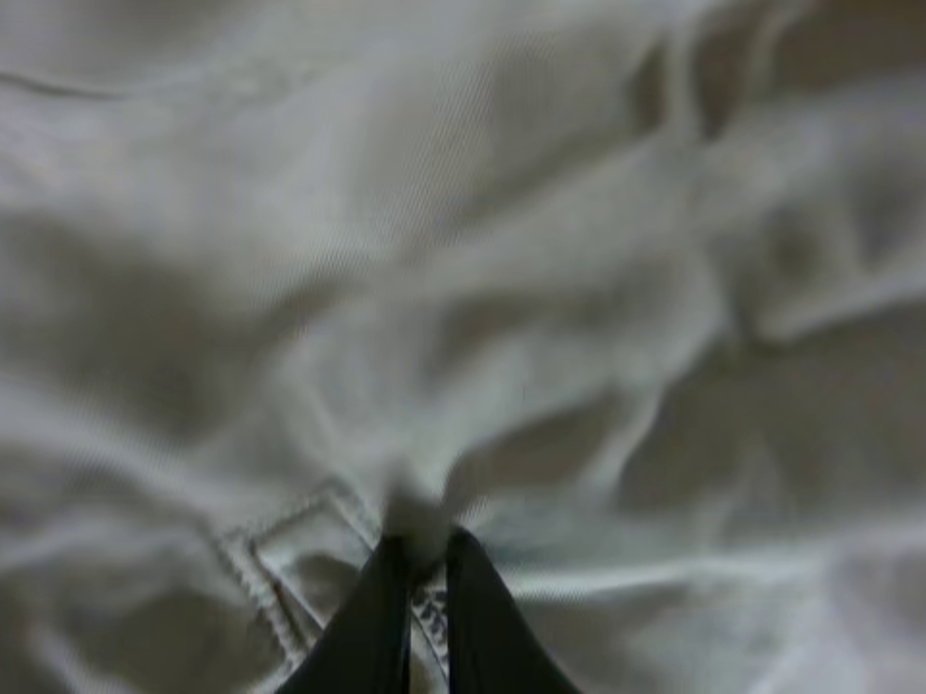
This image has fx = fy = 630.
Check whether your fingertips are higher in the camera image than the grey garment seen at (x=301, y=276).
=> no
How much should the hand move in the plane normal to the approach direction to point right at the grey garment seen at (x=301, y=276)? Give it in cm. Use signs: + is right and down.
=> [-2.0, -3.9]
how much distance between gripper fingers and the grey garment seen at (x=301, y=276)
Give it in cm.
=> 4.9
